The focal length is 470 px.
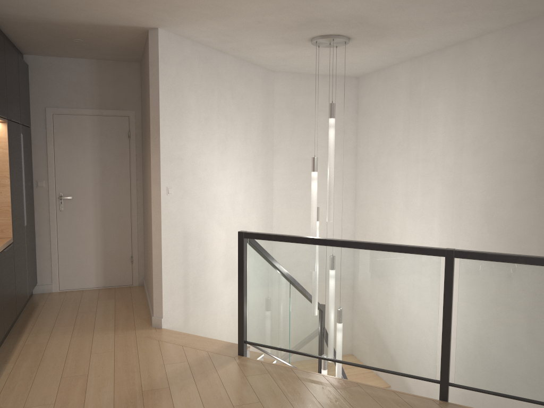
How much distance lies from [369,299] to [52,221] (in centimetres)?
391

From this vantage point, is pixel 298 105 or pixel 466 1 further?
pixel 298 105

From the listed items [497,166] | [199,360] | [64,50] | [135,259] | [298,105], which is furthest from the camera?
[298,105]

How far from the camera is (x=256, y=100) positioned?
574cm

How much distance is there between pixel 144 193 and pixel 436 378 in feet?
12.4

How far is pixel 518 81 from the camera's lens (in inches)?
154

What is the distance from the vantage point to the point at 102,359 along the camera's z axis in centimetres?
367

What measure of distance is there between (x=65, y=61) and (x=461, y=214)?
4592 millimetres

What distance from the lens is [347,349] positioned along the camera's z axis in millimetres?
3372

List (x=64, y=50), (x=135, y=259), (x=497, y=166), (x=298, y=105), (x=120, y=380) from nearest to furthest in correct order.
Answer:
(x=120, y=380) < (x=497, y=166) < (x=64, y=50) < (x=135, y=259) < (x=298, y=105)

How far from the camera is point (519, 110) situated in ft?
12.9

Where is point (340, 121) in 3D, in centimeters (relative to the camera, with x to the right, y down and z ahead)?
(95, -113, 648)

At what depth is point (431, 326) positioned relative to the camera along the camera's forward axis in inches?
122

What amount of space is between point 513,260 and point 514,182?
141 cm

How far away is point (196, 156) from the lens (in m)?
4.70

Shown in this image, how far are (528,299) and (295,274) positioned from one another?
1.52 m

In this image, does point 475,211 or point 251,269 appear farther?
point 475,211

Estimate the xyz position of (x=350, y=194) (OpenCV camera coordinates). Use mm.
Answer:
(1102, -138, 6623)

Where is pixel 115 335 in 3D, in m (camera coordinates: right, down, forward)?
(-1.39, 1.17, 4.18)

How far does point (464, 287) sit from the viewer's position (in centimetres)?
298

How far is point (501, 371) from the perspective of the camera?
292 cm

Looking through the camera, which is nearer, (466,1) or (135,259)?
(466,1)

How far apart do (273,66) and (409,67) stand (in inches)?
63.2
